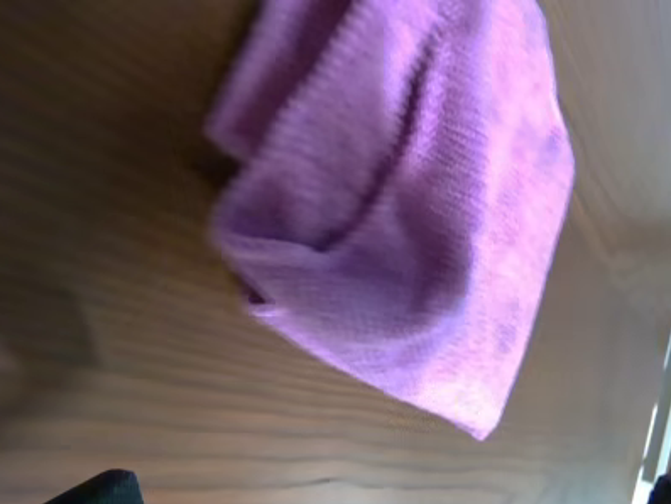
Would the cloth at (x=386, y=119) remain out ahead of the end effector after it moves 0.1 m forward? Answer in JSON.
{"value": false}
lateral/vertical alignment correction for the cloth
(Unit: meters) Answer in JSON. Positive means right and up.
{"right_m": 0.000, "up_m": 0.056}
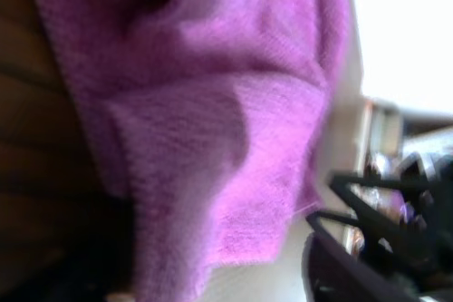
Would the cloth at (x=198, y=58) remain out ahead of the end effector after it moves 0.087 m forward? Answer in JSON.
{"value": false}
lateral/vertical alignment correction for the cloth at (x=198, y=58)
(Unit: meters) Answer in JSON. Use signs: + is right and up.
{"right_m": -0.002, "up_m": 0.048}
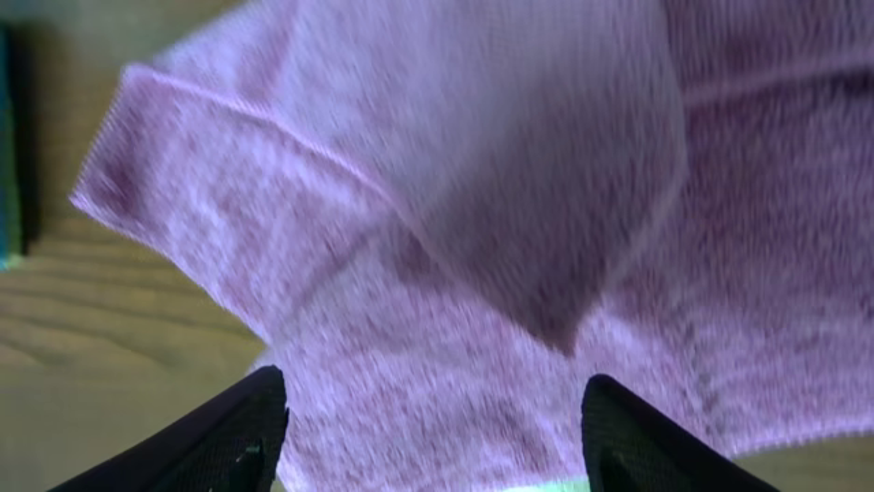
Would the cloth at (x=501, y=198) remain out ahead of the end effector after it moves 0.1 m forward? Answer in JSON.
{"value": false}
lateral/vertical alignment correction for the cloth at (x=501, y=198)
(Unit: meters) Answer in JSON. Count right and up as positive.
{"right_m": 0.020, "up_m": 0.028}
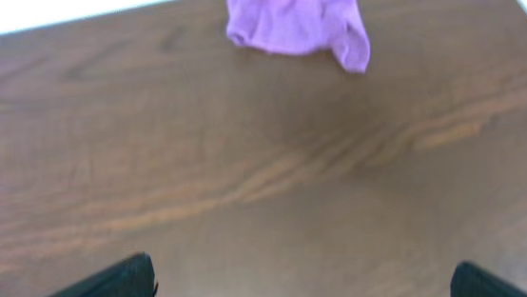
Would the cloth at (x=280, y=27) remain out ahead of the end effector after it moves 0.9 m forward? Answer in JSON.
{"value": false}
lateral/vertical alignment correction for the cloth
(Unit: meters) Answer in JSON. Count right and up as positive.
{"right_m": -0.034, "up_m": 0.074}
